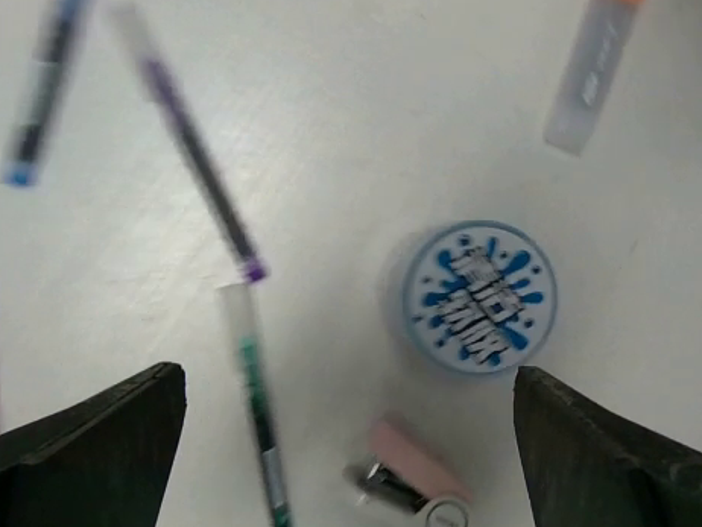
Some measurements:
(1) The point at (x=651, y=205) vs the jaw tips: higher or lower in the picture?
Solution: Higher.
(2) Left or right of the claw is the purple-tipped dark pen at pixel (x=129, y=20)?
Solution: left
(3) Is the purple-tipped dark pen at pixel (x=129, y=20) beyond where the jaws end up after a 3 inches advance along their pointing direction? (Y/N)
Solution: Y.
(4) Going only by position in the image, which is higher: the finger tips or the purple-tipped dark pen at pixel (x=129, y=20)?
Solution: The purple-tipped dark pen at pixel (x=129, y=20).
